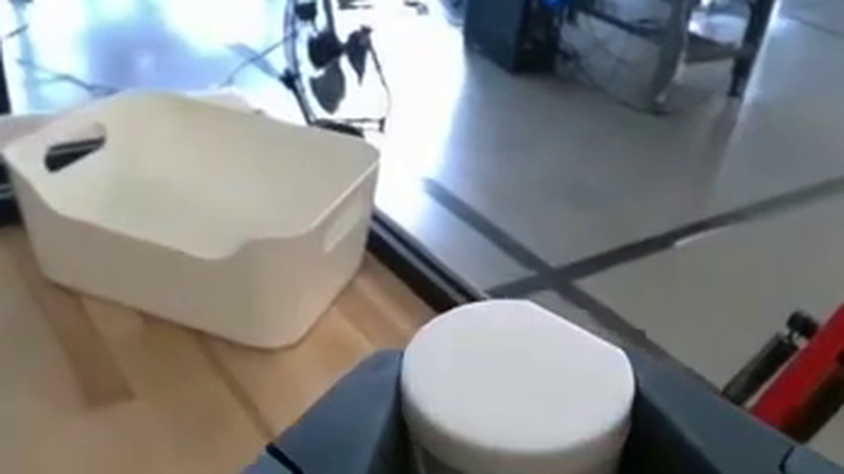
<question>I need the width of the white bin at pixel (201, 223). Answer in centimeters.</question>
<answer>about 21.4 centimeters</answer>
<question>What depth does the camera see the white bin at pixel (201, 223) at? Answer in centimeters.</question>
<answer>about 54.1 centimeters</answer>
